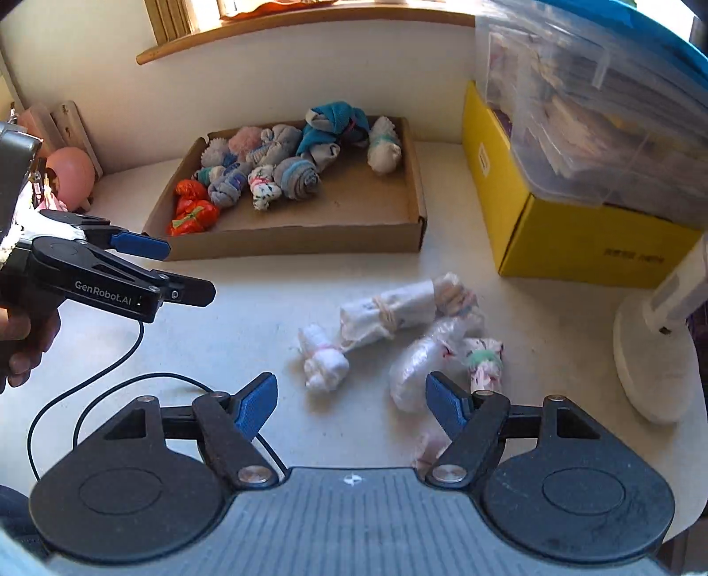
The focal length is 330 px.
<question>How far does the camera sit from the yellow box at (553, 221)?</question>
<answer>Approximately 22.0 cm</answer>
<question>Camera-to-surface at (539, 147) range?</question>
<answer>Approximately 20.7 cm</answer>
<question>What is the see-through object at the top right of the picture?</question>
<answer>A clear plastic storage container</answer>
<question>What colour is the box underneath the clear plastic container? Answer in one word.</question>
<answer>Yellow</answer>
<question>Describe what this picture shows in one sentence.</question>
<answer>A gripper's black jaws reach over a white table scattered with rolled and tied bundles, with more bundles in an open tray behind them and another hand-held gripper at the left.</answer>
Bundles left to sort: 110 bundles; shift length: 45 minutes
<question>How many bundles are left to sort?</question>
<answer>110 bundles</answer>
